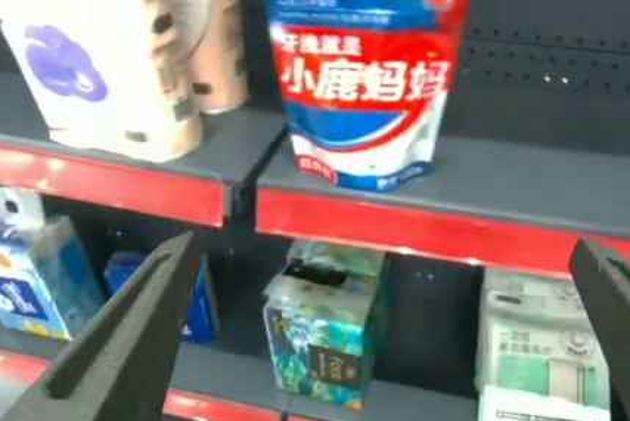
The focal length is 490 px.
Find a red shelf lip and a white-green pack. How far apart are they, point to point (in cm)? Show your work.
Red shelf lip: pixel (143, 191), depth ≈ 45.2 cm
White-green pack: pixel (545, 418), depth ≈ 65.5 cm
Offset in the image plane ≈ 53.0 cm
Depth offset = 65.5 - 45.2 = 20.3 cm
Distance = sqrt(offset in the image plane^2 + depth offset^2) = sqrt(53.0^2 + 20.3^2) = 56.8 cm
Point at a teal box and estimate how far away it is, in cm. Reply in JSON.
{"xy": [25, 265], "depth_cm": 66.3}
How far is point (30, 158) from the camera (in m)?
0.469
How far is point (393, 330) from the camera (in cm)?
81.3
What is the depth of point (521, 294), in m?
0.734
